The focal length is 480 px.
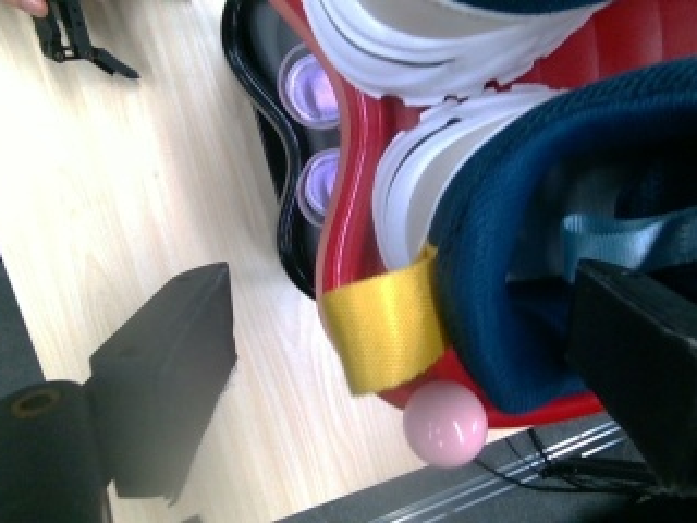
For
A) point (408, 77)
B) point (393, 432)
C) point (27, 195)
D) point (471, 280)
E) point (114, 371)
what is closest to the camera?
point (114, 371)

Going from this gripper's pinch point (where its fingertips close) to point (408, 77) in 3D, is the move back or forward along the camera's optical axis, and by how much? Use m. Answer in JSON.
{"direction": "forward", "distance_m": 0.042}

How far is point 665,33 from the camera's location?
0.479ft

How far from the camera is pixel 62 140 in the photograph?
1.429ft

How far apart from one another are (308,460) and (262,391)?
0.099 m

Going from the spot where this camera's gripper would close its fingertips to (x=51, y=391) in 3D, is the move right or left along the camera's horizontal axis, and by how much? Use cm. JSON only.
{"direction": "left", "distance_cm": 5.3}

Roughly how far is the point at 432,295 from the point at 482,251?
0.017 meters

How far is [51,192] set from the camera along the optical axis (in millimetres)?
440

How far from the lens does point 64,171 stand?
44.0cm

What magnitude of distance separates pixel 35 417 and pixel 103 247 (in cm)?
44.0

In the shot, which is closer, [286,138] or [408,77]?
[408,77]

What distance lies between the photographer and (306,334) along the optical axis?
0.508m

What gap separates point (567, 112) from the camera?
103 mm

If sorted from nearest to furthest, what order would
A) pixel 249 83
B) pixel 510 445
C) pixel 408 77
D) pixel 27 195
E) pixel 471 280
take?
1. pixel 471 280
2. pixel 408 77
3. pixel 249 83
4. pixel 27 195
5. pixel 510 445

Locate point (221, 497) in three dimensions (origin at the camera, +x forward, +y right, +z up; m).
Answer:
(0.514, -0.138, -0.256)

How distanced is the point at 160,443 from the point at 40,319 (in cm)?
46.6

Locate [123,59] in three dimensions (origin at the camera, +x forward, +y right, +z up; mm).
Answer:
(437, -207, 185)

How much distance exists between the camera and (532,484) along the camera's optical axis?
4.414 ft

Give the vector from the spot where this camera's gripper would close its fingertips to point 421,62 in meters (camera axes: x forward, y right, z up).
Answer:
(0.034, 0.011, 0.068)

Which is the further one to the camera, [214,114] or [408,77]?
[214,114]

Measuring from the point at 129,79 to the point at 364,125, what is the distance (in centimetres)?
35.3

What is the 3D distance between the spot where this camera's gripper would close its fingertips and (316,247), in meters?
0.284

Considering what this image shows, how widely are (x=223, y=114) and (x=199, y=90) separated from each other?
0.030 m

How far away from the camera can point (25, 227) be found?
0.439 m

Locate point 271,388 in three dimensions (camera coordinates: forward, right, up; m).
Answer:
(0.509, -0.082, -0.136)

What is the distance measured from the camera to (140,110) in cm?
44.5
